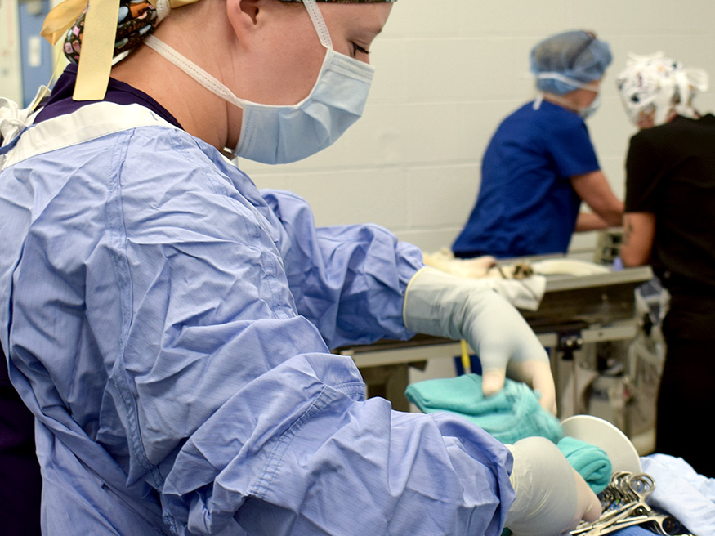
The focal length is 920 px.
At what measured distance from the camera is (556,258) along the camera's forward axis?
295cm

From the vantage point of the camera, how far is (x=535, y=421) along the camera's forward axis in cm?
120

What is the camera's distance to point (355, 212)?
11.2ft

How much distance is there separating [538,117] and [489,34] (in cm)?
52

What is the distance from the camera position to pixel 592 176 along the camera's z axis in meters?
3.12

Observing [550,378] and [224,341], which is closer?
[224,341]

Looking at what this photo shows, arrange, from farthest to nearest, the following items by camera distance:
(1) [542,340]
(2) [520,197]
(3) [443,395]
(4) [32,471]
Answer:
(2) [520,197]
(1) [542,340]
(3) [443,395]
(4) [32,471]

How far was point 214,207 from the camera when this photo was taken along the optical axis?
2.58 ft

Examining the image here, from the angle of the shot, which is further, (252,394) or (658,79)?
(658,79)

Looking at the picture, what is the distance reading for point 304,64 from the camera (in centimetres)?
101

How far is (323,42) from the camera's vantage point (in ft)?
3.31

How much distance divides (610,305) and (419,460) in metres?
2.03

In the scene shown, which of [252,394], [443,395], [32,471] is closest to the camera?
[252,394]

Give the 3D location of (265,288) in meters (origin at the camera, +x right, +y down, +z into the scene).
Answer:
(-0.08, 0.02, 0.78)

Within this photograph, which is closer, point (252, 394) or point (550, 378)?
point (252, 394)

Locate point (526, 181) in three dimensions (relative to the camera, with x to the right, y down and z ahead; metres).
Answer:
(0.58, -0.29, 3.11)

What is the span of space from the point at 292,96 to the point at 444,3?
2540 mm

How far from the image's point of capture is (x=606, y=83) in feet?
12.2

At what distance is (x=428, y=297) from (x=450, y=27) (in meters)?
2.28

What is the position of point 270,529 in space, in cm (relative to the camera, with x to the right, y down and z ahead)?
(-7, 20, 72)

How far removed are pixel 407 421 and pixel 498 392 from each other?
18.9 inches

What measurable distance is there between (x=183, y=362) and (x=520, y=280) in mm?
1805

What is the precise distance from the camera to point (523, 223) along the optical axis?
10.2 ft
